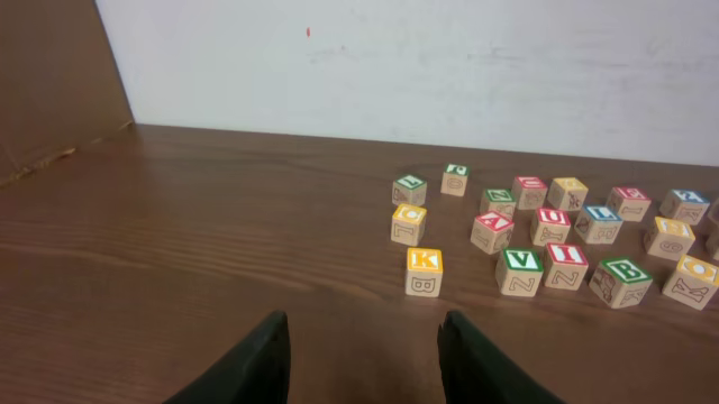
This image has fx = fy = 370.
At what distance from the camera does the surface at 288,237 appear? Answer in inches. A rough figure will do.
Approximately 15 in
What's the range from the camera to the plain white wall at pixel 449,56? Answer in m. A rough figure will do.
Approximately 0.54 m
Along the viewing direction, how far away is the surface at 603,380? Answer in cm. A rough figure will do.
Approximately 26 cm
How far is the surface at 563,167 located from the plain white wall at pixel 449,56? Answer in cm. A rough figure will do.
Approximately 24 cm
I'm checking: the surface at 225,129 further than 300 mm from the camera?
Yes
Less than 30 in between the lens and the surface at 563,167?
Yes
